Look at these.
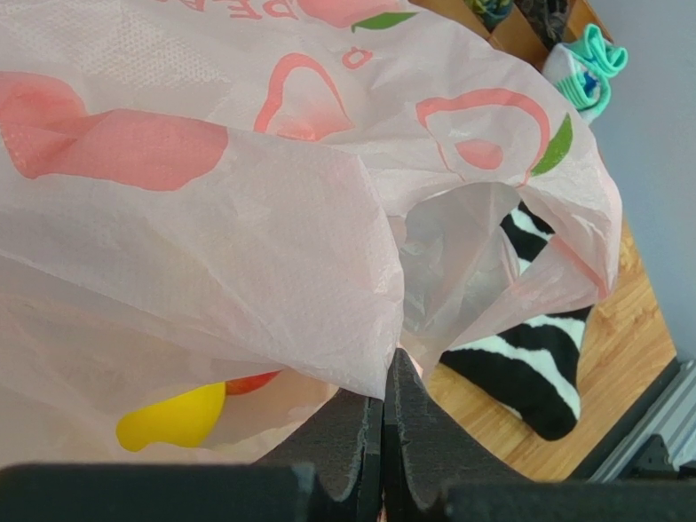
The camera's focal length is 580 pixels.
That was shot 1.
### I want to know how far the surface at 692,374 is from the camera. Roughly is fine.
Around 81 centimetres.

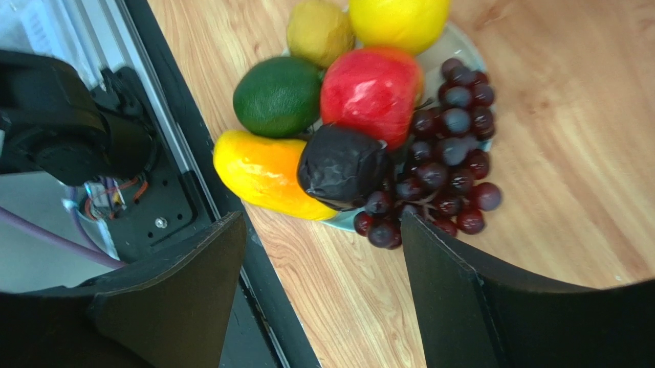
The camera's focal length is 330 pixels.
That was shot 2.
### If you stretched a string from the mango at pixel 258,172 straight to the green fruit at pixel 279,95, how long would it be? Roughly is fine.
~6 centimetres

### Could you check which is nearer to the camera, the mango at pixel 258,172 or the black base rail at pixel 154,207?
Going with the mango.

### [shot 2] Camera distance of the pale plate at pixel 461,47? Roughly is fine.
Roughly 28 centimetres.

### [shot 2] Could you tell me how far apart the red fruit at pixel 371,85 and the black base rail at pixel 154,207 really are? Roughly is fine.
roughly 26 centimetres

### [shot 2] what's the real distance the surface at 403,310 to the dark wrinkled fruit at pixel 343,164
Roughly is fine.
Just about 16 centimetres.

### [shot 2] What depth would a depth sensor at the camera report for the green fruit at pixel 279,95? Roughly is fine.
It's roughly 25 centimetres from the lens.

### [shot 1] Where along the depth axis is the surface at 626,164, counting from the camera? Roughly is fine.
The depth is 84 centimetres.

